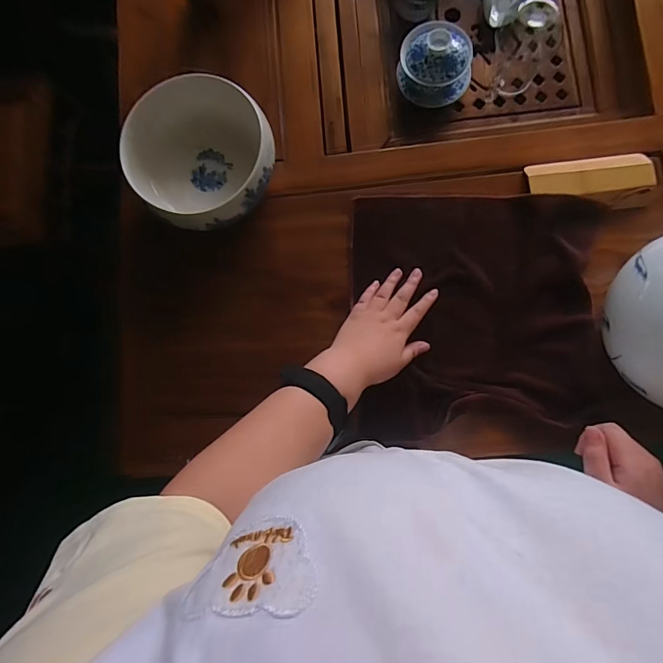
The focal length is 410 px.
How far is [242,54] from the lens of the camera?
0.595 metres

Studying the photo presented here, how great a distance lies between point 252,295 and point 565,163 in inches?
17.22

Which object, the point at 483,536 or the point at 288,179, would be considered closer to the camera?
the point at 483,536

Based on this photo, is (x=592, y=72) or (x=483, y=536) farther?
(x=592, y=72)

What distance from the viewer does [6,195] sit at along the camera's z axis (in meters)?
0.991

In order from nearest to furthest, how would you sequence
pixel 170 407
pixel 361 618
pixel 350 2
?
pixel 361 618, pixel 170 407, pixel 350 2

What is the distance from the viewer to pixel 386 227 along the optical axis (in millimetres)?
555

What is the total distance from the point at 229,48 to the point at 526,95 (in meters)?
0.436

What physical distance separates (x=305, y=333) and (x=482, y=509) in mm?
367

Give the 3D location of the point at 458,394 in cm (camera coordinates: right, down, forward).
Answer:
(15.4, 7.6, 50.0)

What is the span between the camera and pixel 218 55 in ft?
1.958

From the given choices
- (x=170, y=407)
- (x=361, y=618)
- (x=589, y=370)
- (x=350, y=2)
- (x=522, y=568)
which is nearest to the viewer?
(x=361, y=618)

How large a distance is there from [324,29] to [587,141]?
0.397m

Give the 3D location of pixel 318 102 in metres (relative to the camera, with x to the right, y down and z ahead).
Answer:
(-0.019, -0.325, 0.587)

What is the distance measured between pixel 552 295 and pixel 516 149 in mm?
196

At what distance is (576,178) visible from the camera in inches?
20.82

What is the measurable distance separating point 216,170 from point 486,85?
1.358ft

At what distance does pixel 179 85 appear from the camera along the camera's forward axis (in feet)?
1.742

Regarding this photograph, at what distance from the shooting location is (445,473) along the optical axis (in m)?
0.220

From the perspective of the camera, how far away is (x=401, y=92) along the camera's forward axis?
1.982ft

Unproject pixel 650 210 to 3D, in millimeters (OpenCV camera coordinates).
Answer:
(397, -151, 514)

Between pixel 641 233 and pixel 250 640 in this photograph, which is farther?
pixel 641 233

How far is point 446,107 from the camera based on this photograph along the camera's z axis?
1.997ft
